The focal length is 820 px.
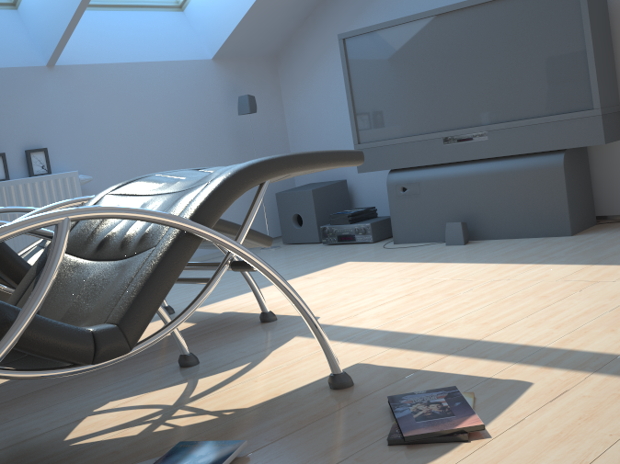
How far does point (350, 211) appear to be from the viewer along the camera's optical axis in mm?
5831

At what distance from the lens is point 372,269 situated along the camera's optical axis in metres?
4.54

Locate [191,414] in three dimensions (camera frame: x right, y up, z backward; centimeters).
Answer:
(-35, -54, -241)

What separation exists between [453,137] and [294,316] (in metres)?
2.00

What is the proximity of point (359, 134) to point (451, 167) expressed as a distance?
0.73 metres

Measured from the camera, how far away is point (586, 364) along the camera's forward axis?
2335mm

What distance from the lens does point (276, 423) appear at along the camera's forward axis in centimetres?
223

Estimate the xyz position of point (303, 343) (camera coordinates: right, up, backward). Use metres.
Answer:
(-0.03, -0.42, -3.08)

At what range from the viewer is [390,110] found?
17.5ft

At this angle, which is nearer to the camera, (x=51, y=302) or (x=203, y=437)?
(x=203, y=437)

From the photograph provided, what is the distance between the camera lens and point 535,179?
15.5ft

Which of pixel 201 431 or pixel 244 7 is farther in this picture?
pixel 244 7

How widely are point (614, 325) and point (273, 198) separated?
4181 millimetres

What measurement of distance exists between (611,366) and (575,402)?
0.99 feet

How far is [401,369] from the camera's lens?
2.55 metres

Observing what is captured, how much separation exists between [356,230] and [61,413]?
3319mm

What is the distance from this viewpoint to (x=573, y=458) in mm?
1727

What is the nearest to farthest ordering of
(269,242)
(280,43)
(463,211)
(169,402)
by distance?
(169,402) < (269,242) < (463,211) < (280,43)

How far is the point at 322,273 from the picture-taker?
4.67m

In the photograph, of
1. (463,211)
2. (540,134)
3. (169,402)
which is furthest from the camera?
(463,211)

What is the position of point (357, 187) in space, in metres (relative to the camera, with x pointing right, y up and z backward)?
(0.37, 0.34, -6.33)

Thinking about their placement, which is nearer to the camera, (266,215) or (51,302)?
(51,302)

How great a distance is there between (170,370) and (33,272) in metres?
0.69
